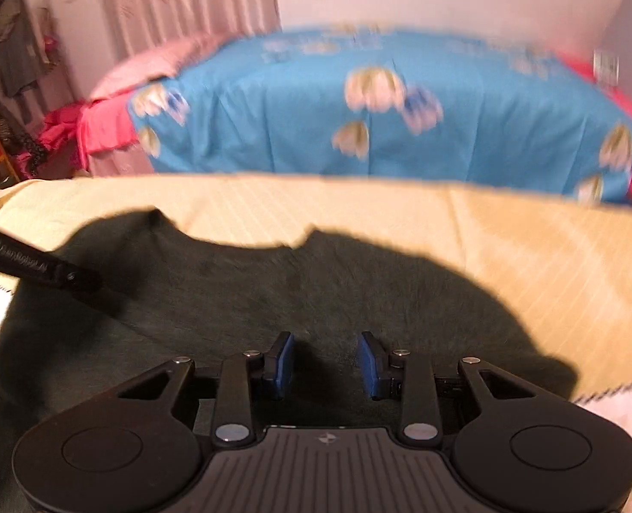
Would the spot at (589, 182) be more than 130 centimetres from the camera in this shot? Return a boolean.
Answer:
False
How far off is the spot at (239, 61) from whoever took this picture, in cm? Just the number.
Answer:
76.1
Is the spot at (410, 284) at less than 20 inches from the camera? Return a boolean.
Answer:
True
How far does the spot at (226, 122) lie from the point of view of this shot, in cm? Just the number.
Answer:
68.5
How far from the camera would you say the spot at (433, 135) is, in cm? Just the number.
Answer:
61.2
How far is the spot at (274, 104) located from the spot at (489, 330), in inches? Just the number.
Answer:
25.1
